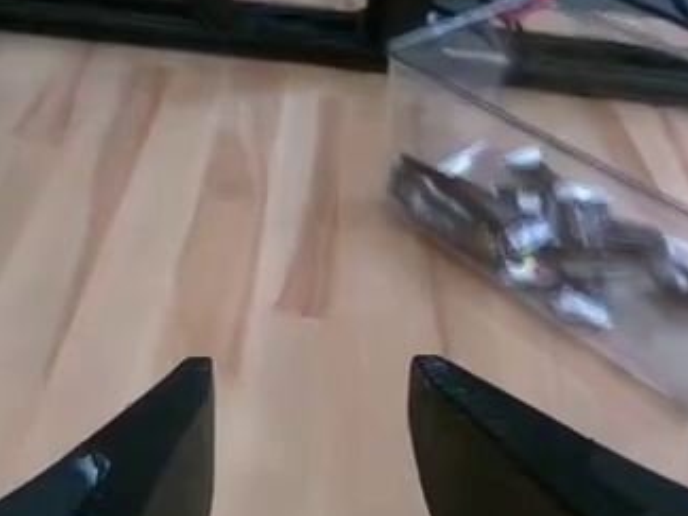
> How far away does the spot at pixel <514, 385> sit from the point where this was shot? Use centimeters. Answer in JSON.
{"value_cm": 34.5}
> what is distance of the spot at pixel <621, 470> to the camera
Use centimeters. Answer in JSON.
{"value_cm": 7.5}
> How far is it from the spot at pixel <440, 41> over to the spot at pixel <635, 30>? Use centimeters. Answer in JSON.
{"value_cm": 26.8}
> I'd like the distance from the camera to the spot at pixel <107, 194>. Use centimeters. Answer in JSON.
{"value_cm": 40.9}
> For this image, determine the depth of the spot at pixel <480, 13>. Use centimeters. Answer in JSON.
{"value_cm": 43.3}
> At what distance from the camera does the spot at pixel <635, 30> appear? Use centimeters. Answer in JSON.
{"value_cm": 59.5}
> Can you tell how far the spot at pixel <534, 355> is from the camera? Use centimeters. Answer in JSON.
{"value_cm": 36.2}
